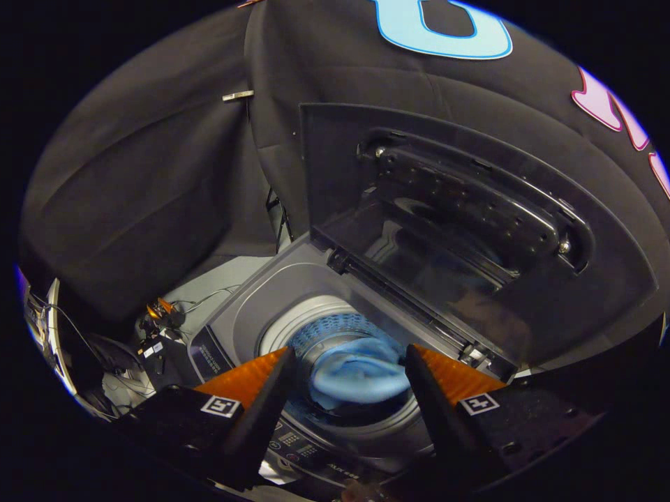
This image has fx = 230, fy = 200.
Query: I need the actual distance from the grey top-loading washing machine near [249, 307] to the spot at [171, 206], not the on-screen one. No need to be exact. Reply in plain English.
Result: The spot at [171, 206] lies at a distance from the grey top-loading washing machine near [249, 307] of about 70 cm.
Query: From this vantage point, how far off is the spot at [171, 206]? No need to be exact. Reply in plain English.
Result: The spot at [171, 206] is at a depth of 70 cm.
Query: Which would the camera see as farther away: the spot at [372, 149] or the spot at [253, 152]? Reply in plain English.
Result: Looking at the spot at [372, 149] and the spot at [253, 152], the one further back is the spot at [253, 152].
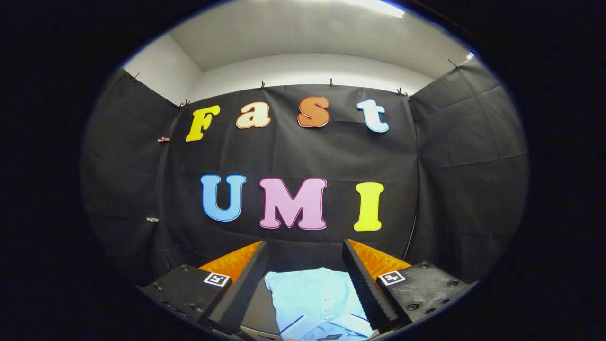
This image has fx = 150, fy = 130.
Query: I need the actual distance from the spot at [300, 283] to the plain white wall near [307, 71], not the on-screen one. No need to be exact. Reply in plain English.
Result: The plain white wall near [307, 71] lies at a distance from the spot at [300, 283] of about 160 cm.
Query: From this vantage point, how far off is the plain white wall near [307, 71]? No need to be exact. Reply in plain English.
Result: The plain white wall near [307, 71] is at a depth of 107 cm.
Query: Which would the camera see as farther away: the spot at [223, 99] or the spot at [382, 210]? Reply in plain English.
Result: Looking at the spot at [223, 99] and the spot at [382, 210], the one further back is the spot at [223, 99].
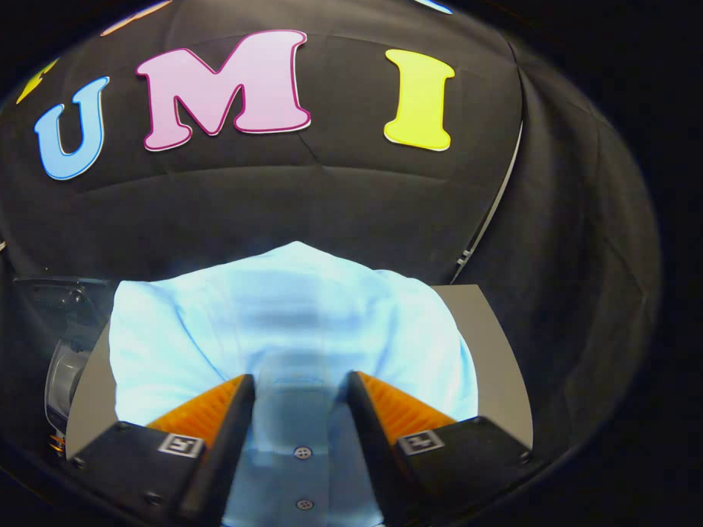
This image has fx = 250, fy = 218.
Query: I need the actual distance from the spot at [333, 127] to the grey counter near [495, 359], not the on-screen one. No need to be exact. Reply in plain English.
Result: The grey counter near [495, 359] lies at a distance from the spot at [333, 127] of about 49 cm.
Query: From this vantage point, how far off is the grey counter near [495, 359]? No need to be exact. Reply in plain English.
Result: The grey counter near [495, 359] is at a depth of 17 cm.
Query: Which would the camera see as farther away: the spot at [316, 98] or the spot at [104, 350]? Reply in plain English.
Result: Looking at the spot at [316, 98] and the spot at [104, 350], the one further back is the spot at [316, 98].
